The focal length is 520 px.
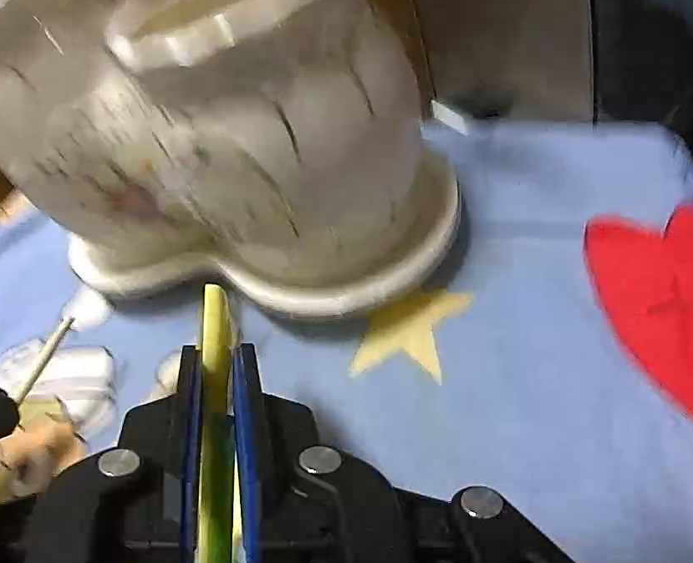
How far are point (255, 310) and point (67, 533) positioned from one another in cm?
15.3

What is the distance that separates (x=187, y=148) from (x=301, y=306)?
0.226 ft

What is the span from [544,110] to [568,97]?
3.5 centimetres

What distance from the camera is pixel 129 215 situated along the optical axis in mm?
178

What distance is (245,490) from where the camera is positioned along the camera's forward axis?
7.7 cm

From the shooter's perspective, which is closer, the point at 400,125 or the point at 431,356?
the point at 400,125

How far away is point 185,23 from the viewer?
0.157 meters

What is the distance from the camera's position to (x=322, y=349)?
19.2 cm

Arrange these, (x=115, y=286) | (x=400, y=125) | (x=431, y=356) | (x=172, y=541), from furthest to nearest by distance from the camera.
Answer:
1. (x=115, y=286)
2. (x=431, y=356)
3. (x=400, y=125)
4. (x=172, y=541)

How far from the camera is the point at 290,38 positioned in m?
0.117

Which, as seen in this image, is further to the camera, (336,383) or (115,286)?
(115,286)

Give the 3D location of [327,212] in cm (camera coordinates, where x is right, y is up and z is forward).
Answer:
(-0.5, 2.0, 15.0)

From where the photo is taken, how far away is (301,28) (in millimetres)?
117

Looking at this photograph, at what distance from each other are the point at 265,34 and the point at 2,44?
0.092 metres

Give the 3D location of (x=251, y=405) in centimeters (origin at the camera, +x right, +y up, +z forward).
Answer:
(-1.8, -2.4, 9.7)

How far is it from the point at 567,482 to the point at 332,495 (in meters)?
0.097

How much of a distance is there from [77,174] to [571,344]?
181mm

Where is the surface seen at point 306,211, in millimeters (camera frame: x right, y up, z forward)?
(-11, 20, 146)

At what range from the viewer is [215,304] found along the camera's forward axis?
13.0cm

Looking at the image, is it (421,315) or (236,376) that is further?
(421,315)

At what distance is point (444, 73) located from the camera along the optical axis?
1.514 ft

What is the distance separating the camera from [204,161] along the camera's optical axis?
135 mm

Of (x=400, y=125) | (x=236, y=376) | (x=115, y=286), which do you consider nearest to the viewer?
(x=236, y=376)
